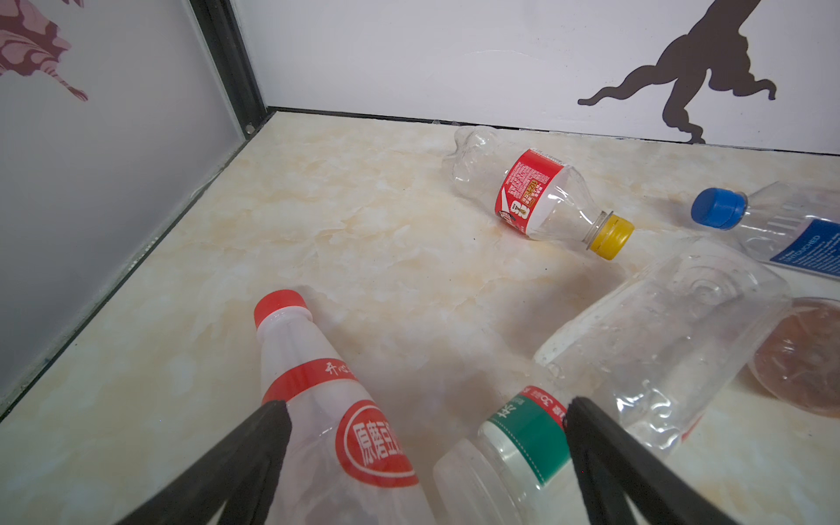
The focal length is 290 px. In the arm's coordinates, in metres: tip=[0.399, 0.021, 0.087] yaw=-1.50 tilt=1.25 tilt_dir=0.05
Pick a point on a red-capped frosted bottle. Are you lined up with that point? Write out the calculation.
Red-capped frosted bottle: pixel (317, 410)
Where the gripper would land if it went straight down: (417, 468)
Offset right in the image ~ -0.041 m
Offset up in the image ~ 0.010 m
Image right, in the arm's axes = (cos(yaw), sin(yaw)) = (cos(-1.50), sin(-1.50)) = (0.071, -0.997)
Image up, in the arm's axes = (-sin(yaw), cos(yaw)) = (0.997, 0.071)
Move = offset right * image right + offset up * image up = -0.041 * (0.071, -0.997) + 0.010 * (0.997, 0.071) = (0.007, 0.042) m
Goal = tip + move = (0.399, 0.021) + (0.007, 0.042) = (0.406, 0.063) m
Length of the move = sqrt(0.007**2 + 0.042**2) = 0.043 m
Lined up (within 0.02 m)? 0.043 >= 0.02, so no
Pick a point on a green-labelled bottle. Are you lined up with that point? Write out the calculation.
Green-labelled bottle: pixel (514, 449)
Where the gripper would land if it went straight down: (417, 468)
Offset right in the image ~ 0.036 m
Offset up in the image ~ -0.003 m
Image right, in the arm's axes = (cos(yaw), sin(yaw)) = (cos(-1.50), sin(-1.50)) = (0.071, -0.997)
Image up, in the arm's axes = (-sin(yaw), cos(yaw)) = (0.997, 0.071)
Move = offset right * image right + offset up * image up = 0.036 * (0.071, -0.997) + (-0.003) * (0.997, 0.071) = (0.000, -0.036) m
Goal = tip + move = (0.399, 0.021) + (0.000, -0.036) = (0.399, -0.015) m
Length of the move = sqrt(0.000**2 + (-0.036)**2) = 0.036 m
Lined up (within 0.02 m)? 0.036 >= 0.02, so no
